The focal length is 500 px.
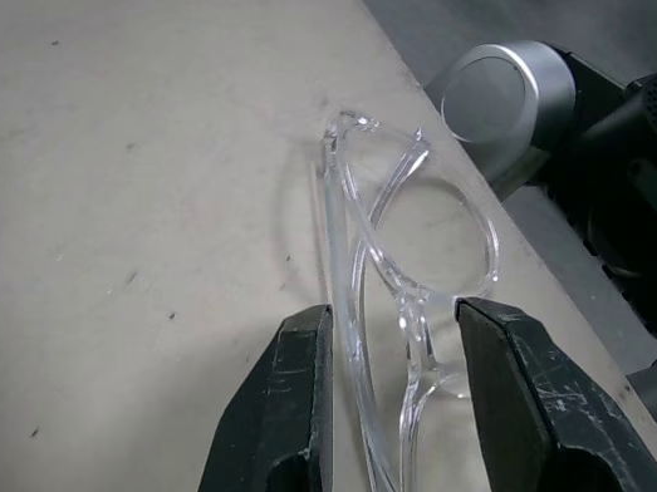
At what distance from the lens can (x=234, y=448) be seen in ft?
0.20

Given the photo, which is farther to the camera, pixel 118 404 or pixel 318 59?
pixel 318 59

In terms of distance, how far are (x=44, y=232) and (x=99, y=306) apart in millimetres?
25

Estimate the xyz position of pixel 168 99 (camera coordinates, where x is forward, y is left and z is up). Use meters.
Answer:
(0.149, 0.047, 0.043)

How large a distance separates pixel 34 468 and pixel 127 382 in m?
0.03

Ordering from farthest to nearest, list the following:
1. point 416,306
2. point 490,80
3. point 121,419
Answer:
point 490,80 → point 416,306 → point 121,419

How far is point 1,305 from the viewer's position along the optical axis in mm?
119

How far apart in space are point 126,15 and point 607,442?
17.2cm

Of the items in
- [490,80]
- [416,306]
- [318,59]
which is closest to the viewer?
[416,306]

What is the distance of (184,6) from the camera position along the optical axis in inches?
6.47

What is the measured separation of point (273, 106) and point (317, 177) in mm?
28

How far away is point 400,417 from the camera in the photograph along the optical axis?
0.388 ft

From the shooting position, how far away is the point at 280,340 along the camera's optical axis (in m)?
0.08

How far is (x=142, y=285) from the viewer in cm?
12.5

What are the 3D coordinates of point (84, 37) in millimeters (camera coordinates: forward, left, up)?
(155, 74, 64)

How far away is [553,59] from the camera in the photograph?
298 millimetres

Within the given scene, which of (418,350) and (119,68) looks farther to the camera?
(119,68)

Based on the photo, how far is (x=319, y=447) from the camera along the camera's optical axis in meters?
0.06

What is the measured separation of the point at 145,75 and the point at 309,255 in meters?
0.07

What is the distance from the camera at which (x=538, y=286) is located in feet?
0.46

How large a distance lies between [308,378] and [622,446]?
42mm

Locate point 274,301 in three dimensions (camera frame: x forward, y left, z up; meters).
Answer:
(0.127, 0.014, -0.014)
